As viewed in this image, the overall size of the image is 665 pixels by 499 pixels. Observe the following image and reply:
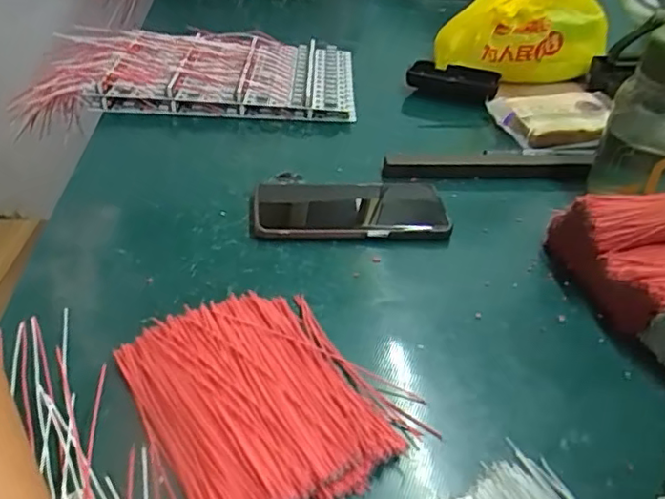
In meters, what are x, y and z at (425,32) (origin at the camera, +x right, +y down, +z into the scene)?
(0.161, -0.378, 1.087)

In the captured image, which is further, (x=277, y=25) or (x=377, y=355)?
(x=277, y=25)

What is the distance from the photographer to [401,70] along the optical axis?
3.858ft

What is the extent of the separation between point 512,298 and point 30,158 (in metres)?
1.525

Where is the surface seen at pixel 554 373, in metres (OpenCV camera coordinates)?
(0.145, 0.081, 0.401)

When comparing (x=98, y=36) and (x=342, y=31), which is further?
(x=342, y=31)

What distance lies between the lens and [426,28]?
1.081m

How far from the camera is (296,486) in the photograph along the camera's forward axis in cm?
29.9

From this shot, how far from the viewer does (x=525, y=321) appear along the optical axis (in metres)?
0.442

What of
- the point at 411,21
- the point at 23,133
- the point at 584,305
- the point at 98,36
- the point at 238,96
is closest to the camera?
the point at 584,305

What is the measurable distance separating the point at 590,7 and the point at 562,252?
39.1 cm

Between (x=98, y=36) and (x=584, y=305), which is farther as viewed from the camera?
(x=98, y=36)

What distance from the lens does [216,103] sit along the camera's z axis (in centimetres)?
67.5

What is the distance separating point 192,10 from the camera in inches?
44.12

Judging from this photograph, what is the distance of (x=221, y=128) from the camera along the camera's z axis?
674mm

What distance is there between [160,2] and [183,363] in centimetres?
94.8

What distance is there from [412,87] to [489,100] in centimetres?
9.9

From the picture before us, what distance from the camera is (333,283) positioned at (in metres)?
0.457

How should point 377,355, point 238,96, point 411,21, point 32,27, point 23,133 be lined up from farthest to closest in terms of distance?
point 23,133 → point 32,27 → point 411,21 → point 238,96 → point 377,355

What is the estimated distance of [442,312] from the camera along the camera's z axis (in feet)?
1.443

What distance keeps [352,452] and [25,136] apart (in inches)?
61.34

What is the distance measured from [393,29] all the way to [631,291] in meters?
0.817

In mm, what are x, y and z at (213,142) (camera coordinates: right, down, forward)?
(-131, -117, 666)
